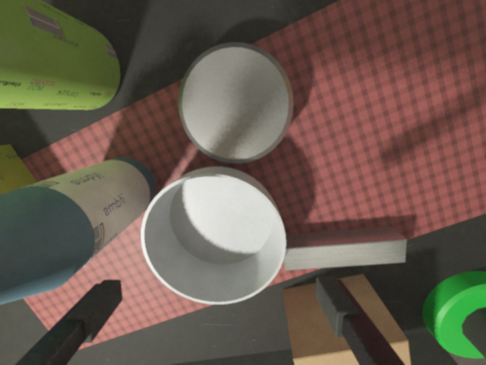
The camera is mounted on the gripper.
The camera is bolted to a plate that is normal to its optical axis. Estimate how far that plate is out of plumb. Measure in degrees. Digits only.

74

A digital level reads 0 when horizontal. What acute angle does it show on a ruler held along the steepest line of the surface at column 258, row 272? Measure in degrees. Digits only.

86

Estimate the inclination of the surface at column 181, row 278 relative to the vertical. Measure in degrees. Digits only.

2

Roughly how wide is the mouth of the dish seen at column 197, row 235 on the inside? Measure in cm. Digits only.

11

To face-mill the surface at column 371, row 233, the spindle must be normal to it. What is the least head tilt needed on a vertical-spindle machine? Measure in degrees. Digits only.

90

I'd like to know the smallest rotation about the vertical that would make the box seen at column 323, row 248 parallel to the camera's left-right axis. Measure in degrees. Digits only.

6

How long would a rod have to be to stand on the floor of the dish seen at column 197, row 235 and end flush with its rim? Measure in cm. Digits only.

5

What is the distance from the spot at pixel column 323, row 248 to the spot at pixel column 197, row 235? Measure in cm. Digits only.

12

